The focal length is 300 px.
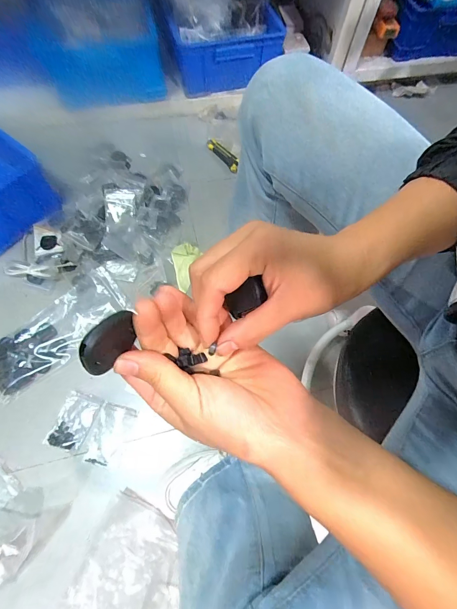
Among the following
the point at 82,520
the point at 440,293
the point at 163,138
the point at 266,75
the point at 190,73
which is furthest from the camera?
the point at 163,138

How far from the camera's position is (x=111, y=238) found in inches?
27.69

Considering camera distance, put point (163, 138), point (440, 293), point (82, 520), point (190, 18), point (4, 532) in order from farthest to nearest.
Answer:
point (163, 138) > point (190, 18) > point (82, 520) > point (4, 532) > point (440, 293)

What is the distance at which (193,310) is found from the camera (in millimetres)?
201

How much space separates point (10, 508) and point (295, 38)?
140.5cm

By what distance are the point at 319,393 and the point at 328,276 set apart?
11.30 inches

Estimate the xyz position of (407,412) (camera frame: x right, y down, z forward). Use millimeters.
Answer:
(199, 118, 338)

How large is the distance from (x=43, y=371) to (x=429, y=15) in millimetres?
1390

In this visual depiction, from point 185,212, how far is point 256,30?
57.5 cm

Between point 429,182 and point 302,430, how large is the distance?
0.200m

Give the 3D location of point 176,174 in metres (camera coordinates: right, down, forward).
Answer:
(-0.143, -0.364, 0.820)

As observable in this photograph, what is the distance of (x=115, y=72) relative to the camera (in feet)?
2.529

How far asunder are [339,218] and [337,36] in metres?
0.893

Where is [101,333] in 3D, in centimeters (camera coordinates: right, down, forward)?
(-6.5, 1.4, 16.0)

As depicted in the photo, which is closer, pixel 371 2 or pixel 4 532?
pixel 4 532

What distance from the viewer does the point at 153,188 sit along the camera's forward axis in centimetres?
77.7

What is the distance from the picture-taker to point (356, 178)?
0.296 meters

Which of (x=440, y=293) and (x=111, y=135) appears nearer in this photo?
(x=440, y=293)

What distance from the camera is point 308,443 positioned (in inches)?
6.63

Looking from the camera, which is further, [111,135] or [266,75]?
[111,135]

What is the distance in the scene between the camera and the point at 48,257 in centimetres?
70.0

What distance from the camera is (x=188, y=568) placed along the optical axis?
0.339 metres

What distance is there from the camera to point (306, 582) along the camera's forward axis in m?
0.213
